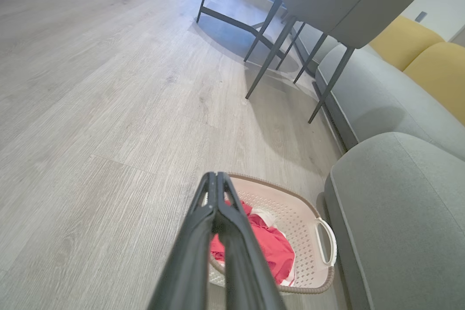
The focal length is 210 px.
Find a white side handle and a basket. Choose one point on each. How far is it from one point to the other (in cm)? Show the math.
White side handle: pixel (321, 222), depth ~ 50.7 cm
Basket: pixel (264, 196), depth ~ 56.6 cm
Offset in the image plane ~ 13.6 cm
Depth offset = 56.6 - 50.7 = 5.9 cm
Straight-line distance = sqrt(offset in the image plane**2 + depth offset**2) = sqrt(13.6**2 + 5.9**2) = 14.8 cm
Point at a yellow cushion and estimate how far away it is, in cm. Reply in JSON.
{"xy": [407, 37], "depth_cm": 163.1}
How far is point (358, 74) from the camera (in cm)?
116.4
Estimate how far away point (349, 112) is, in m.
1.119
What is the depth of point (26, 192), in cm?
46.8
